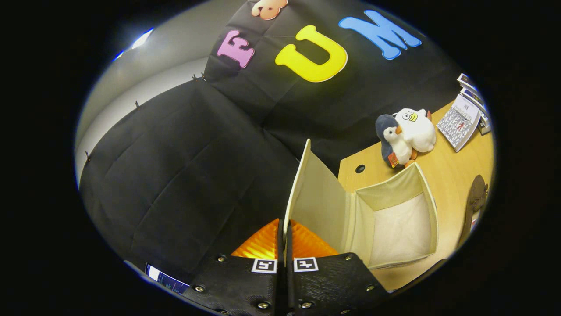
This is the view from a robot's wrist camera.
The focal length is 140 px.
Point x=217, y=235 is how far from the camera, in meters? 0.616m
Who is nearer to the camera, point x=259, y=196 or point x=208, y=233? point x=208, y=233
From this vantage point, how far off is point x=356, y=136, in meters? 0.710m
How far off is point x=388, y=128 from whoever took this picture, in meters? 0.360m
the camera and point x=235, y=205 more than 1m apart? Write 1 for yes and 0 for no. 0
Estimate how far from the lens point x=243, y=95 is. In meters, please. 0.840m
